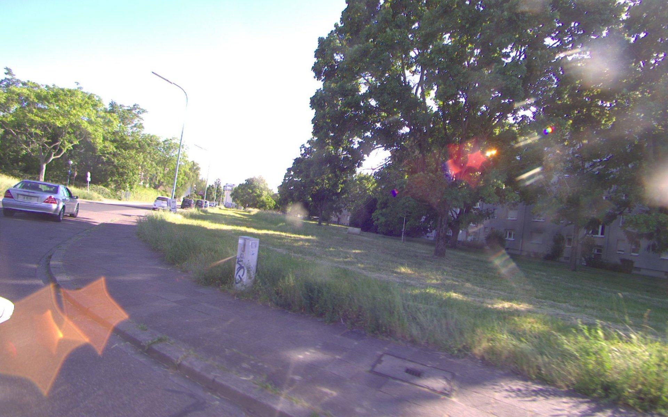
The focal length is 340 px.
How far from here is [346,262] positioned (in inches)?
410

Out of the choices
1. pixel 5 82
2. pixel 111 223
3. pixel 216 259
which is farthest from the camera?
pixel 5 82

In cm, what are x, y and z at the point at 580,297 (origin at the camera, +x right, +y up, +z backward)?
(708, -223, -991)

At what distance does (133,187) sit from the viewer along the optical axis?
53.6 meters

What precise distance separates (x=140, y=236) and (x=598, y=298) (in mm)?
14850

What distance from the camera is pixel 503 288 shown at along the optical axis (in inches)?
363

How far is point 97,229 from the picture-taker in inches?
509

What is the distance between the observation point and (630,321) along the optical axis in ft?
22.0

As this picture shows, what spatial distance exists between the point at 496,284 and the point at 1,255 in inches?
466

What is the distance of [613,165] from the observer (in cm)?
1875

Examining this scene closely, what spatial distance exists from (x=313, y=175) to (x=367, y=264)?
6.58m

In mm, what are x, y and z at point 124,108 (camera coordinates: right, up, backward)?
(-28140, 14045, -45763)

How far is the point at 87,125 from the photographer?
38.2 metres

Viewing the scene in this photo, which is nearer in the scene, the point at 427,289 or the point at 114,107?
the point at 427,289

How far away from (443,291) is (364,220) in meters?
46.2

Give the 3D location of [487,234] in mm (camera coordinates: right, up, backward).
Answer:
(22073, -2362, -49740)

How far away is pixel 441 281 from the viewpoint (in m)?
8.77

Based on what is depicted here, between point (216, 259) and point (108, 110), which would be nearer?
point (216, 259)

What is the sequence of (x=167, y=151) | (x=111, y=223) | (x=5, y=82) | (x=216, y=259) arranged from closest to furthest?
(x=216, y=259) < (x=111, y=223) < (x=5, y=82) < (x=167, y=151)

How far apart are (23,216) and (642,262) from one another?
4606cm

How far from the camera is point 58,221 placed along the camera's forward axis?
1334cm

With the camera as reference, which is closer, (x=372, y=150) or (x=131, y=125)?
(x=372, y=150)

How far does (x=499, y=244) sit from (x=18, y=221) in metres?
43.7
